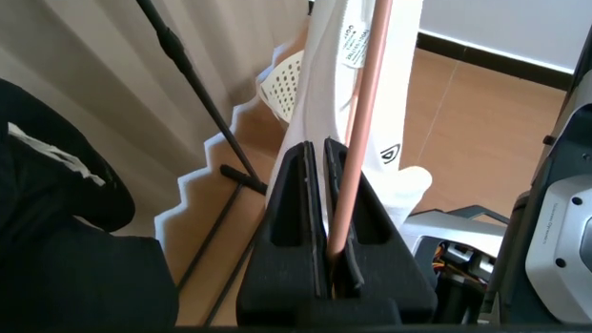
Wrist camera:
(1) Next, the distance between the spot at pixel 524,98 and the spot at pixel 457,55. (in m) No need to be exact. Format: JSON
Solution: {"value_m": 0.33}
(2) depth of the spot at pixel 563,299
(in m) No need to be exact. Format: JSON
Solution: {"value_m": 0.24}
(3) Between the spot at pixel 504,202 and the spot at pixel 81,200, which is at greater depth? Format: JSON
Solution: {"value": "spot at pixel 504,202"}
(4) Does the spot at pixel 457,55 appear deeper in the image than the spot at pixel 539,38? Format: JSON
Solution: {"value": true}
(5) Is the spot at pixel 577,117 in front of the spot at pixel 524,98, as seen from the camera? Format: JSON
Solution: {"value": true}
